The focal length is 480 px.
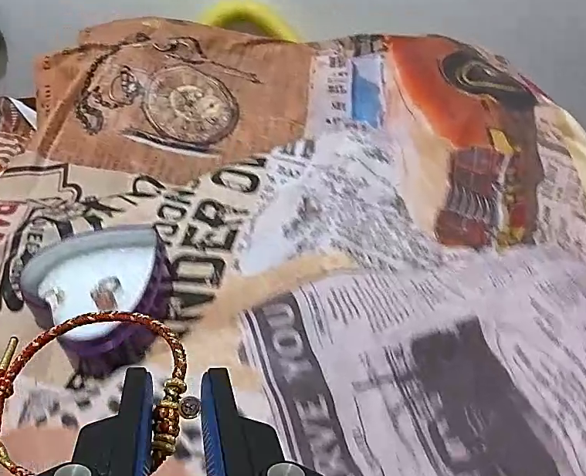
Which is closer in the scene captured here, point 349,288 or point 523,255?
point 349,288

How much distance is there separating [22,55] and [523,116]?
5.334ft

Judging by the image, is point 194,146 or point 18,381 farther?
point 194,146

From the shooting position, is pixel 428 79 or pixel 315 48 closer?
pixel 428 79

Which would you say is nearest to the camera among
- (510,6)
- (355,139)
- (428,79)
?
(355,139)

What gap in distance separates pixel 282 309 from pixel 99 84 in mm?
463

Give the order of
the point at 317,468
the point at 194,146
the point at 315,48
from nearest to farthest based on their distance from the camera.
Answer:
the point at 317,468, the point at 194,146, the point at 315,48

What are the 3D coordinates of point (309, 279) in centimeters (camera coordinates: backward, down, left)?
(-27.3, 2.3, -1.0)

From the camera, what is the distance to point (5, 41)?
1408 mm

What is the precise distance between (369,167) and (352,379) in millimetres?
242

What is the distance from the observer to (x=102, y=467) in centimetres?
7.6

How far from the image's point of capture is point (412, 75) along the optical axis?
66.9cm

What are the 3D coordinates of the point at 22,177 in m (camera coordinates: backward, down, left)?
(-0.509, -0.079, 0.324)

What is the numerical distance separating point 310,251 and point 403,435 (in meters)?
0.133

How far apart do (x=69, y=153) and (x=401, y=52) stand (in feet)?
1.700

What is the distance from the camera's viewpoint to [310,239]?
1.059 feet

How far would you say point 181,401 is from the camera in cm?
12.2

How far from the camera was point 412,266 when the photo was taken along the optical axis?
1.036 ft

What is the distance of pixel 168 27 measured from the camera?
0.691m

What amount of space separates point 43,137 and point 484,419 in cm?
56.0

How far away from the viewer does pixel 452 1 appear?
121.8 cm

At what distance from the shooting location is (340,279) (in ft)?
0.902

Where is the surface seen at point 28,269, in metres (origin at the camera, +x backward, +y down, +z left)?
(-0.281, 0.020, 0.174)
